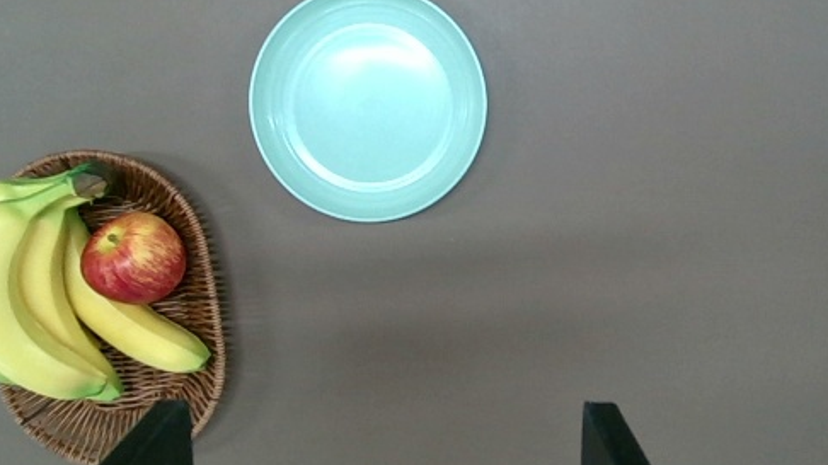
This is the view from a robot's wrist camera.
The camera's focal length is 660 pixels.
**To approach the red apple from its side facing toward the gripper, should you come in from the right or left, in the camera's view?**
Right.

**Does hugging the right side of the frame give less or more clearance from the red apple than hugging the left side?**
More.

